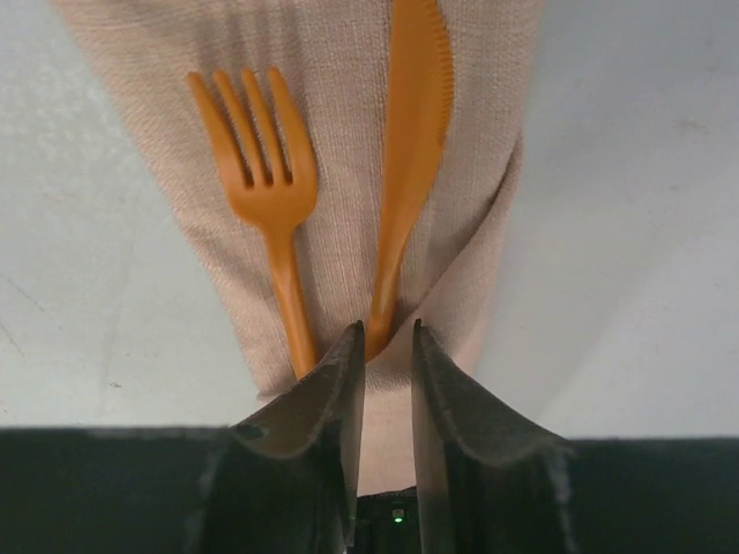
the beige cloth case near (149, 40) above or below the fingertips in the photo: above
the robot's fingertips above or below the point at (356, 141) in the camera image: below
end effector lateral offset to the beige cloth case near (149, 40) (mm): 45 left
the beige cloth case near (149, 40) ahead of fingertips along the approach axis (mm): 14
